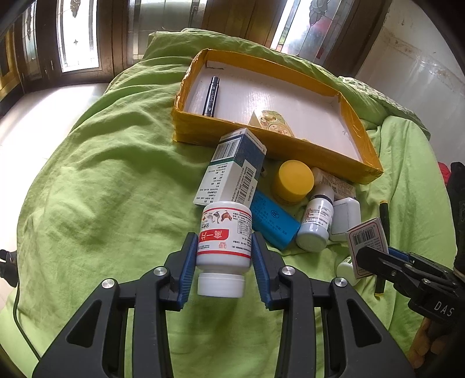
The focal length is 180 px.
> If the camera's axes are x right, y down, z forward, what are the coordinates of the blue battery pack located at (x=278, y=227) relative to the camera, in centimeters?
[5.1, 3.4, 15.9]
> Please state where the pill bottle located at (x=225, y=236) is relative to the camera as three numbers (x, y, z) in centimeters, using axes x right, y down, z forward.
[0.1, 2.7, 10.2]
